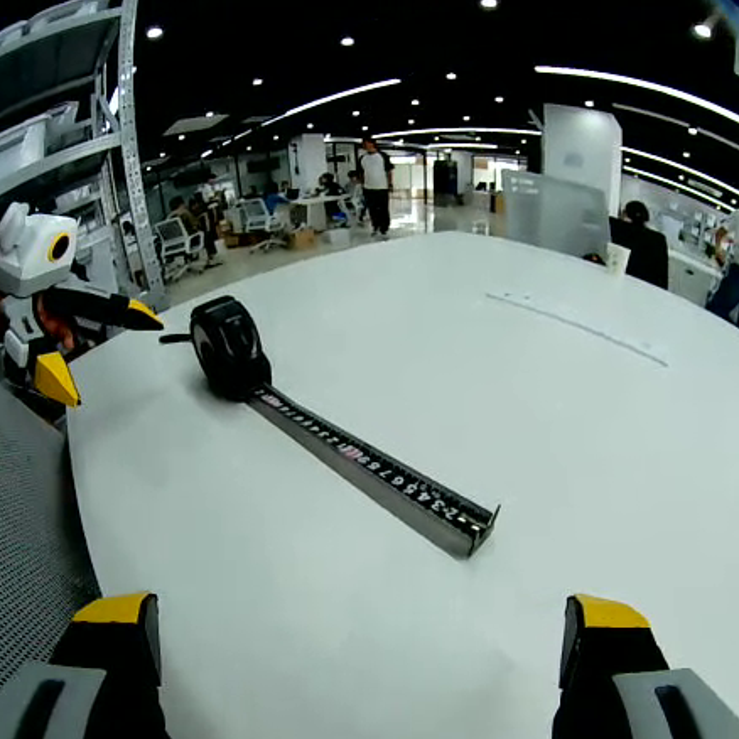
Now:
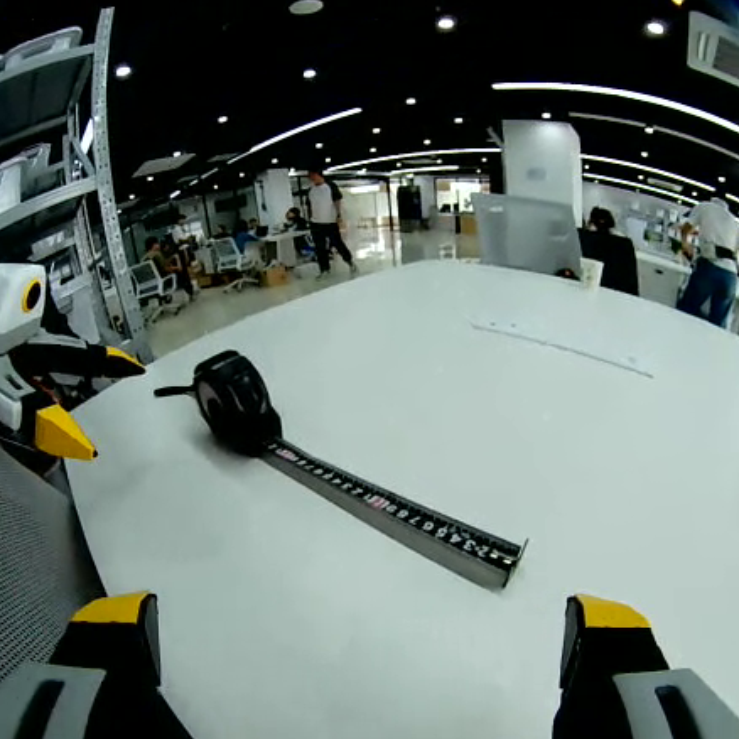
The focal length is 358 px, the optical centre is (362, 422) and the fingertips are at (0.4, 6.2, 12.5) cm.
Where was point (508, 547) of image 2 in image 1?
[479, 512]
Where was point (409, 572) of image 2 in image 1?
[376, 531]
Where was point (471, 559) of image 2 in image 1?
[438, 520]
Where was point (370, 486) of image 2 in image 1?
[346, 436]
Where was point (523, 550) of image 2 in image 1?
[495, 518]
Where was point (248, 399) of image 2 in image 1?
[238, 342]
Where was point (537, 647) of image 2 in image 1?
[503, 623]
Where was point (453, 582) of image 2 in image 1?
[418, 545]
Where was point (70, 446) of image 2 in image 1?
[60, 392]
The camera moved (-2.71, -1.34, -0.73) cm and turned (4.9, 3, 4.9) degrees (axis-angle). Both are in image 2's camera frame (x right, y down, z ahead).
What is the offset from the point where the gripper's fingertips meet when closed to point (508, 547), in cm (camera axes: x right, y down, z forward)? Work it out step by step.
Same point in image 1: (479, 512)
Lens distortion: too large to triangulate
Depth by eye ≈ 19.2 cm
Right of the camera ≈ 8.7 cm
Down from the camera ≈ 7.5 cm
Offset = (right, down, depth) - fingertips = (8.7, 7.5, 19.2) - (0.4, 6.2, 12.5) = (8.3, 1.3, 6.7) cm
Between the fingers? no
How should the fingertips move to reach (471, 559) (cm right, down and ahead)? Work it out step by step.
Same point in image 1: (438, 520)
Lens distortion: too large to triangulate
Depth by eye ≈ 19.5 cm
Right of the camera ≈ 6.5 cm
Down from the camera ≈ 8.2 cm
Offset = (right, down, depth) - fingertips = (6.5, 8.2, 19.5) - (0.4, 6.2, 12.5) = (6.1, 2.0, 7.0) cm
Between the fingers? no
